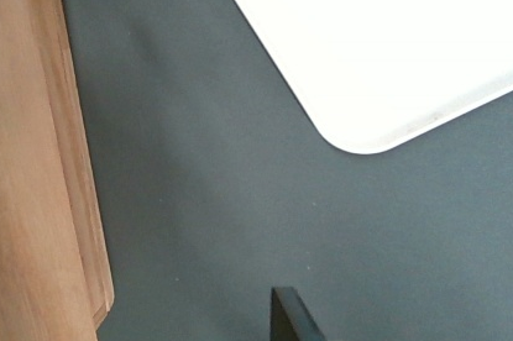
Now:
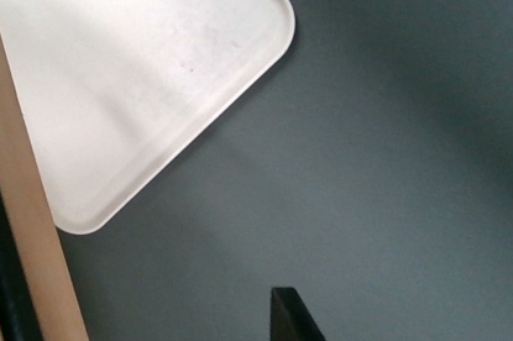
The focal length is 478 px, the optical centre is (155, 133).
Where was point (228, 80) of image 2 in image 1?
out of view
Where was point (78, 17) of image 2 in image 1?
out of view
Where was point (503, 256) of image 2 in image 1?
out of view
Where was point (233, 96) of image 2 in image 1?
out of view
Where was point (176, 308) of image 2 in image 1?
[447, 259]
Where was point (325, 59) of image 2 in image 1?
out of view
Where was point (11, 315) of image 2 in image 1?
moved
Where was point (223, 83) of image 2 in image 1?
out of view
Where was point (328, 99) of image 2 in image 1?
out of view
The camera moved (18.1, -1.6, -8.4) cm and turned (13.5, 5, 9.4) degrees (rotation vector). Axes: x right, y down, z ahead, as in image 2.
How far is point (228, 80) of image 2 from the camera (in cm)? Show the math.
Same point in image 1: out of view, so can't triangulate
Depth by eye: about 38.1 cm
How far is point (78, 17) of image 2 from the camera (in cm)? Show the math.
Same point in image 1: out of view, so can't triangulate
Depth by eye: about 40.5 cm
